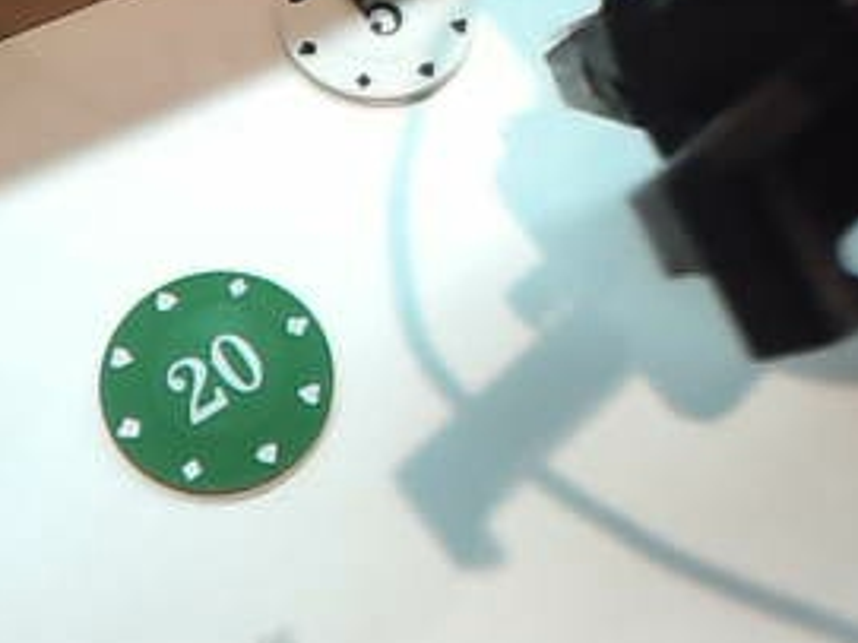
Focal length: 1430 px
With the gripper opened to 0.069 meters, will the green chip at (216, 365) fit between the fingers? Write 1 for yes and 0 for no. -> 1
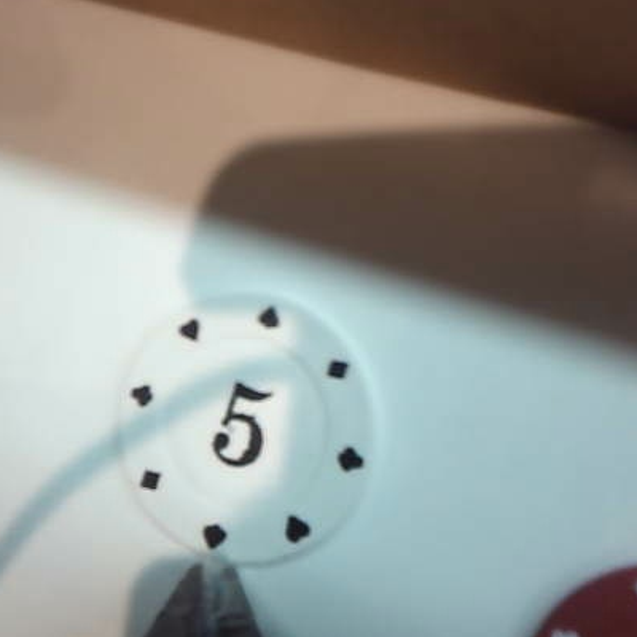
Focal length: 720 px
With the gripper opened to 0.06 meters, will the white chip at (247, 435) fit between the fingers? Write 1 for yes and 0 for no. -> 1
